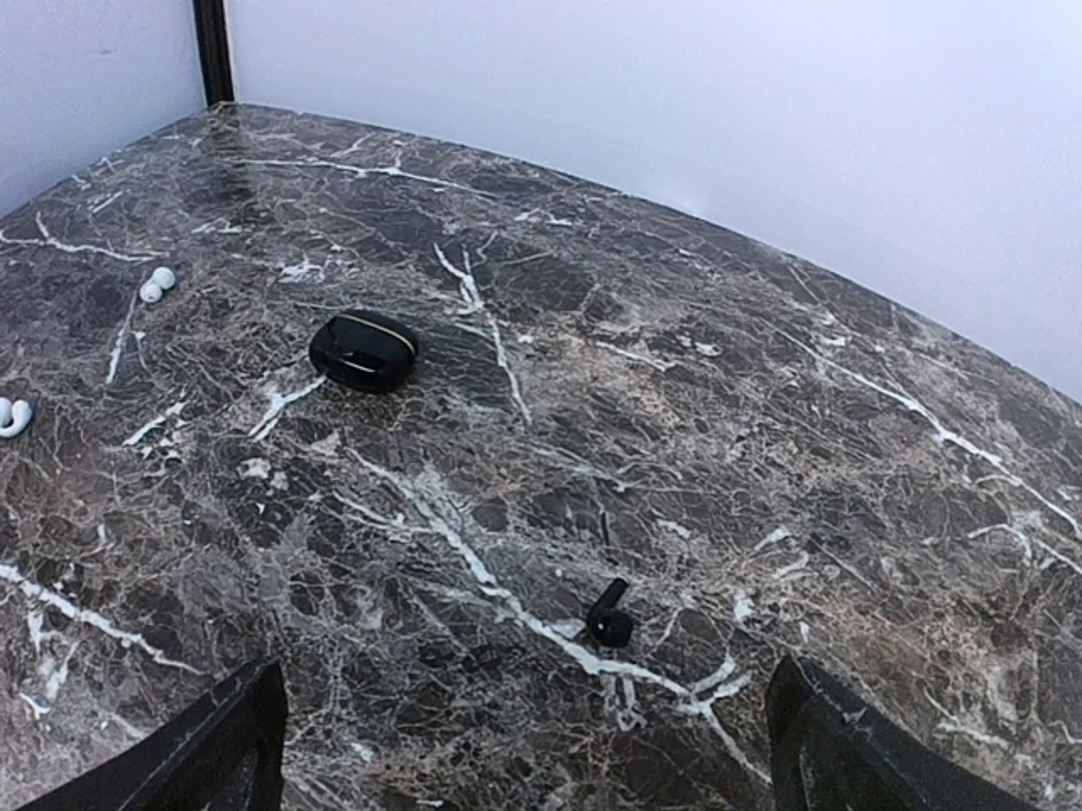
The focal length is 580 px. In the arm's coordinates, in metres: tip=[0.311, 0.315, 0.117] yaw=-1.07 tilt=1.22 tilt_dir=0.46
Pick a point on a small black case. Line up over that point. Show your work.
Small black case: pixel (362, 347)
Going straight down, the gripper lands at: (493, 778)
Error right in the image ≈ -0.072 m
Error up in the image ≈ 0.187 m
Image right, in the arm's axes = (cos(yaw), sin(yaw)) = (cos(-1.07), sin(-1.07)) = (0.480, -0.877)
Image up, in the arm's axes = (-sin(yaw), cos(yaw)) = (0.877, 0.480)
Move = error right · image right + error up · image up = -0.072 · (0.480, -0.877) + 0.187 · (0.877, 0.480) = (0.129, 0.153) m
Target = tip + move = (0.311, 0.315) + (0.129, 0.153) = (0.440, 0.468) m
Length of the move = √(0.129² + 0.153²) = 0.200 m
Already lined up (within 0.02 m)? 0.200 ≥ 0.02, so no
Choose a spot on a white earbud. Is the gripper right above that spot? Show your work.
White earbud: pixel (17, 414)
Going straight down, the gripper lands at: (493, 778)
Error right in the image ≈ -0.276 m
Error up in the image ≈ 0.136 m
Image right, in the arm's axes = (cos(yaw), sin(yaw)) = (cos(-1.07), sin(-1.07)) = (0.480, -0.877)
Image up, in the arm's axes = (-sin(yaw), cos(yaw)) = (0.877, 0.480)
Move = error right · image right + error up · image up = -0.276 · (0.480, -0.877) + 0.136 · (0.877, 0.480) = (-0.013, 0.307) m
Target = tip + move = (0.311, 0.315) + (-0.013, 0.307) = (0.298, 0.622) m
Length of the move = √((-0.013)² + 0.307²) = 0.307 m
Lined up (within 0.02 m)? 0.307 ≥ 0.02, so no
